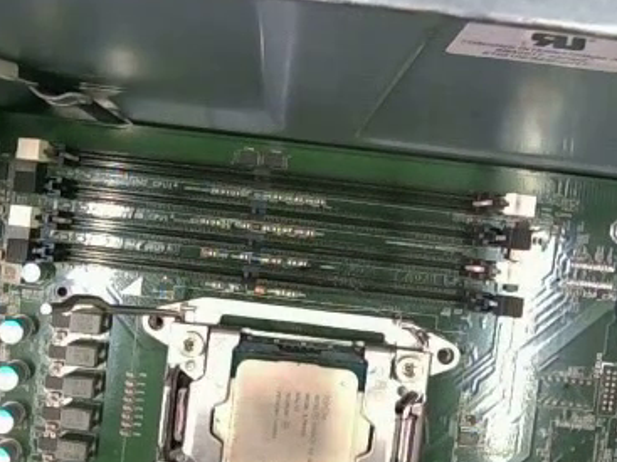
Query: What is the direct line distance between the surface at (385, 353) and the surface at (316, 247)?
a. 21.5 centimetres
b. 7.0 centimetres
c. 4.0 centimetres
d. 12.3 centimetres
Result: c
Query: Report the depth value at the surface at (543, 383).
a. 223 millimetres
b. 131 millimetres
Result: a
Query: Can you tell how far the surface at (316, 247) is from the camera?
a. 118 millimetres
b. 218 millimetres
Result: b
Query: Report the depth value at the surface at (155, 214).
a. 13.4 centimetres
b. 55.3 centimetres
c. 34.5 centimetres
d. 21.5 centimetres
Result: d
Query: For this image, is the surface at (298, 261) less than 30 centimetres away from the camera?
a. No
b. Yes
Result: b
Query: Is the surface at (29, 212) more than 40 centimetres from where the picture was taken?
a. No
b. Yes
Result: a
